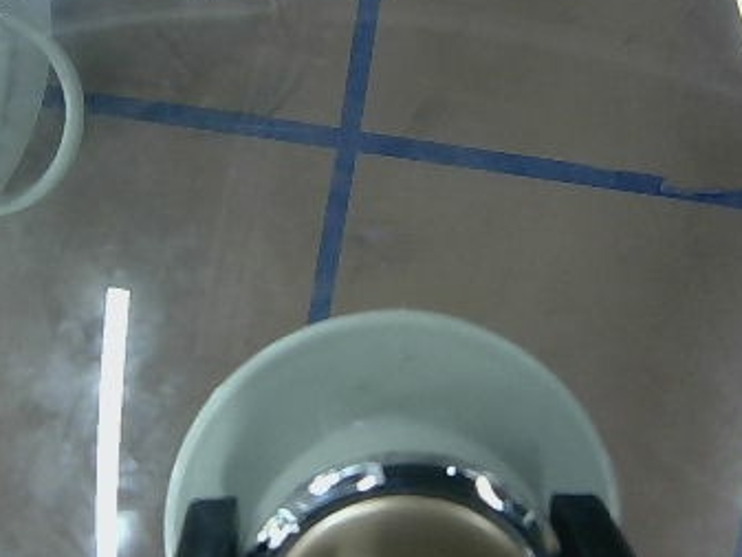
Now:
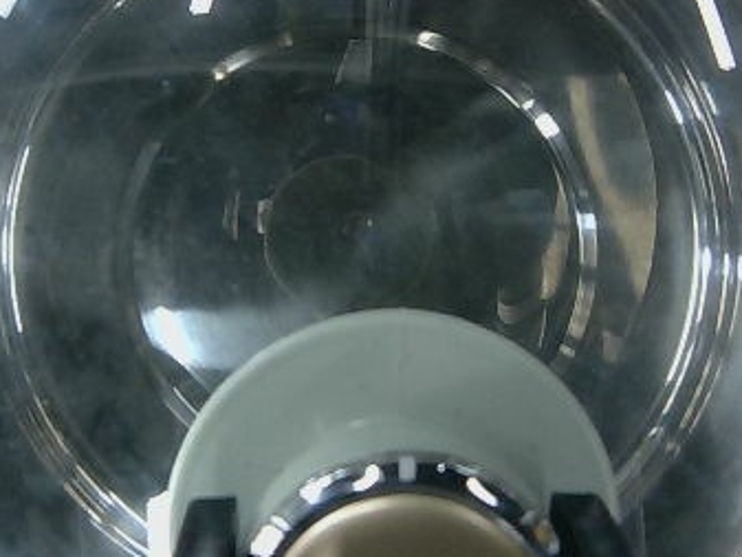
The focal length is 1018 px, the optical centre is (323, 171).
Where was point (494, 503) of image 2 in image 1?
moved
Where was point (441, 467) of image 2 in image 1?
moved
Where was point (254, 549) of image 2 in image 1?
moved
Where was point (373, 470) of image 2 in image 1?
moved
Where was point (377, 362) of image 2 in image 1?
moved
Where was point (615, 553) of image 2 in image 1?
on the gripper
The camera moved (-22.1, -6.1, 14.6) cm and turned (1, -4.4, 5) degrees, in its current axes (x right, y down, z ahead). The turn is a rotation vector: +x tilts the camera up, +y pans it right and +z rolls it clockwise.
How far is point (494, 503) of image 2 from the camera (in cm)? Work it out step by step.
Match in image 1: it moved, so can't triangulate
Estimated depth ~ 13.1 cm
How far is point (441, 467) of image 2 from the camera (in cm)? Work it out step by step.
Match in image 1: it moved, so can't triangulate
Estimated depth ~ 13.4 cm
